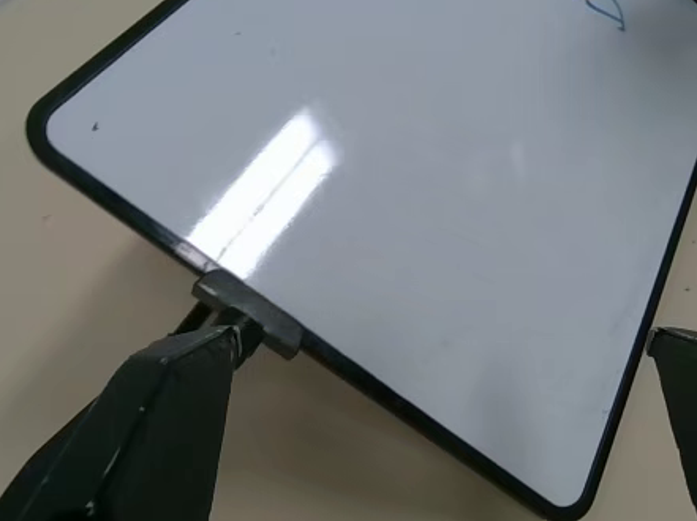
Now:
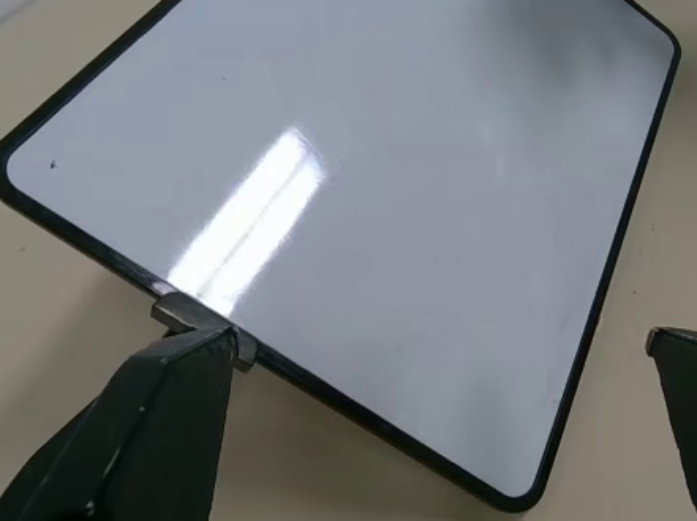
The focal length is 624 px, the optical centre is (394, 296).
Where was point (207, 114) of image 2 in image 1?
[257, 82]
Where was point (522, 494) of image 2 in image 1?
[570, 504]
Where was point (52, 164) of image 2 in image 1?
[95, 127]
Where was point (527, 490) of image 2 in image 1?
[575, 499]
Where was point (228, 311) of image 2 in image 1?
[267, 292]
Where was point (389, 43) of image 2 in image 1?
[446, 20]
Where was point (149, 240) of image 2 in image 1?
[192, 213]
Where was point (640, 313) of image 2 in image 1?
[696, 318]
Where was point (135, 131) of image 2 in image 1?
[181, 96]
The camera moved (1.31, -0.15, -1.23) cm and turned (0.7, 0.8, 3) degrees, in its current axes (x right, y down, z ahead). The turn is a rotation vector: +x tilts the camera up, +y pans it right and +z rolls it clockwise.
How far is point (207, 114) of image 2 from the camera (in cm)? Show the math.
In image 1: (257, 82)
Lens distortion: small
Corrected for the turn = (257, 82) rotated by (-0.7, -0.8, -3) degrees = (238, 97)
Disparity in x = 238 - 207 = 31 px
Pixels from centre = 238 - 394 = -156 px
Depth = (focal length * move right - pixels from centre * move ahead) / disparity = (624 * 1.31 - (-156) * (-1.23)) / 31 = (817.44 - 191.88) / 31 = 625.56 / 31 = 20.2 cm
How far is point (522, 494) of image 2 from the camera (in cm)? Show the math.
In image 1: (570, 504)
Lens distortion: small
Corrected for the turn = (570, 504) rotated by (-0.7, -0.8, -3) degrees = (572, 502)
Disparity in x = 572 - 522 = 50 px
Pixels from centre = 572 - 394 = 178 px
Depth = (focal length * move right - pixels from centre * move ahead) / disparity = (624 * 1.31 - 178 * (-1.23)) / 50 = (817.44 - (-218.94)) / 50 = 1036.38 / 50 = 20.7 cm
